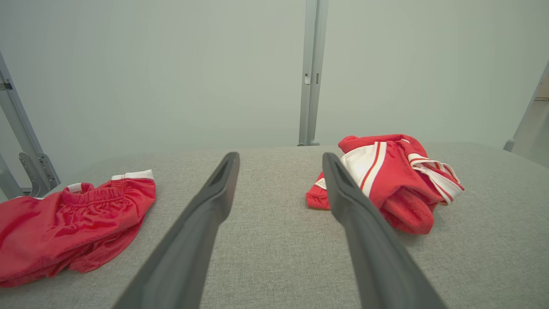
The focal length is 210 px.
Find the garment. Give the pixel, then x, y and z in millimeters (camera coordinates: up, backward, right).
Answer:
[395,180], at (-36, -235, 136)

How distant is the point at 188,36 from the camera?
649mm

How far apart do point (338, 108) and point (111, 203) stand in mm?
748

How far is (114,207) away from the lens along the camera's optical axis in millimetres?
258

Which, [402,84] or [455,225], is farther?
[402,84]

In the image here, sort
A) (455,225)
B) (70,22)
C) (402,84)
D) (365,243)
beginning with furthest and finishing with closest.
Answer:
(402,84), (70,22), (455,225), (365,243)

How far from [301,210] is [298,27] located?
60.6cm

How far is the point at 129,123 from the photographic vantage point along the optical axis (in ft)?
2.426

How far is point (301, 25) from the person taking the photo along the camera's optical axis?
672mm

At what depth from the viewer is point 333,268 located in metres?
0.226

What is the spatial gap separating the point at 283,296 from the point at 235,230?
0.317 ft

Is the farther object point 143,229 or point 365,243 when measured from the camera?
point 143,229

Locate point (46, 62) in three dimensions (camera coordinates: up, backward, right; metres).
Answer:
(0.270, -0.627, -0.728)

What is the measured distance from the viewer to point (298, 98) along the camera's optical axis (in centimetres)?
76.9

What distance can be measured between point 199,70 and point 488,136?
1271mm

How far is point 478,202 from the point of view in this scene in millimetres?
320

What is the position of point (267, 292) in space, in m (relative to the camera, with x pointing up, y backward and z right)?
(-0.143, -0.206, -0.007)

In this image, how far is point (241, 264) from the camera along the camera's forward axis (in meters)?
0.230
